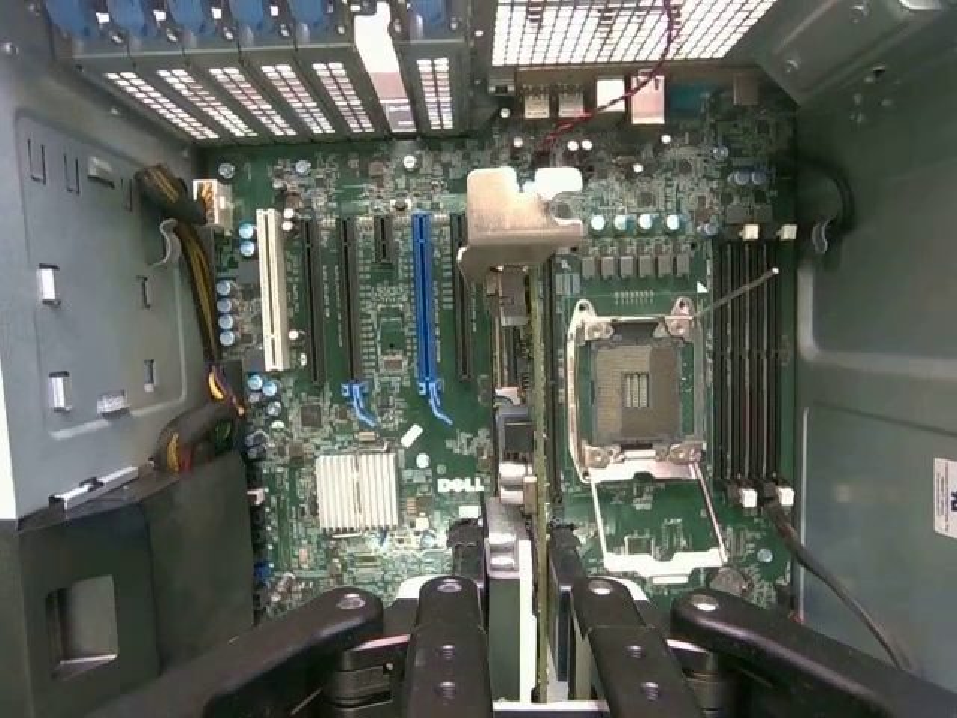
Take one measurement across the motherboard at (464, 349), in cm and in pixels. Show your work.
Real span ≈ 31.6 cm
Edge pixels: (224, 355), (789, 343)
Apparent span = √((789 - 224)² + (355 - 343)²) = 565 px
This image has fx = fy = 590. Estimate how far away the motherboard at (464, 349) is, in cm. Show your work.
Depth = focal length × real span / apparent span = 590 × 31.6 / 565 = 33.0 cm
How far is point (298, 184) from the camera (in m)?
0.320
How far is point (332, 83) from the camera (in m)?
0.244
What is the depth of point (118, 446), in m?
0.243
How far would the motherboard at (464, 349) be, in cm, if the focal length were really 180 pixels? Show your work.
Depth = focal length × real span / apparent span = 180 × 31.6 / 565 = 10.1 cm
